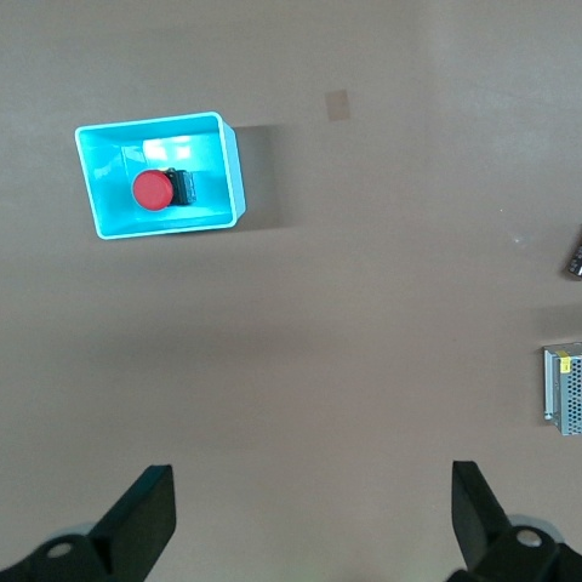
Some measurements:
alignment offset from the tool axis to the cyan bin near (235, 170) - left by 10.4 cm, up by 16.4 cm
gripper approach distance the cyan bin near (235, 170) - 33.8 cm
